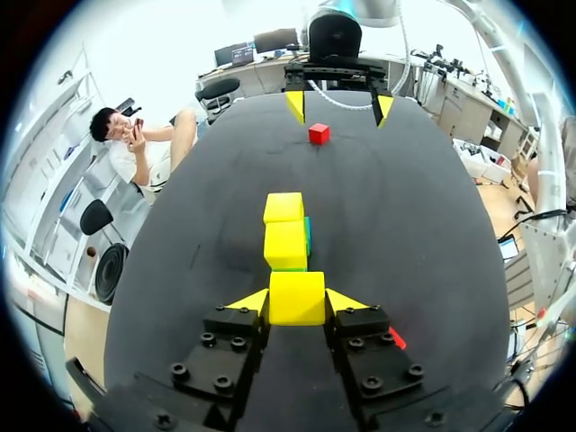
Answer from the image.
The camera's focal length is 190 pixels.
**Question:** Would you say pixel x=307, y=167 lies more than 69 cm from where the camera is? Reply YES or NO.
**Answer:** NO

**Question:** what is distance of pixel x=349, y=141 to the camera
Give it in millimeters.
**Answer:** approx. 355 mm

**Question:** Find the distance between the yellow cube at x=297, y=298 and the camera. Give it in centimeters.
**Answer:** approx. 9.8 cm

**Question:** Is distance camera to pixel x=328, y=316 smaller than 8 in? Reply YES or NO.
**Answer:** YES

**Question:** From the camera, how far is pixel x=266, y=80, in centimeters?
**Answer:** approx. 202.1 cm

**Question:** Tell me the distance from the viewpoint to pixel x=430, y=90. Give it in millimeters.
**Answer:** approx. 1429 mm

